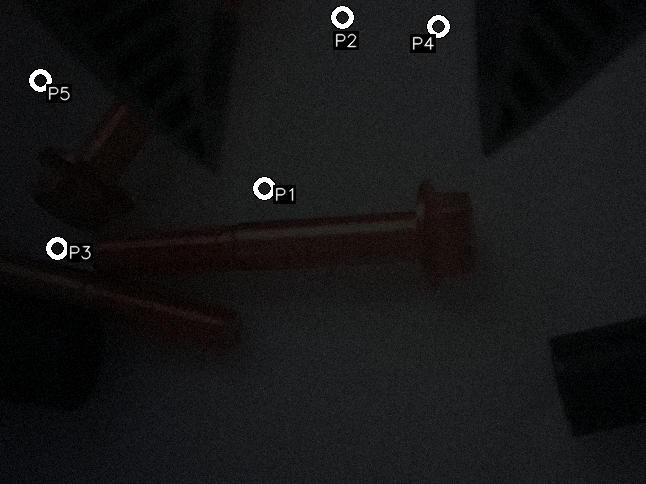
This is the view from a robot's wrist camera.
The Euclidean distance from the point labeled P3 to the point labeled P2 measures 0.15 meters.
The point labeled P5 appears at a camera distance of 0.17 meters.
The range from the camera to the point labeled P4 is 0.19 meters.
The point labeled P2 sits 0.18 meters from the camera.
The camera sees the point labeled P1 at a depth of 0.19 meters.
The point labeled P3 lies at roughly 0.18 meters from the camera.
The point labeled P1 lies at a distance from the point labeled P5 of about 0.09 meters.
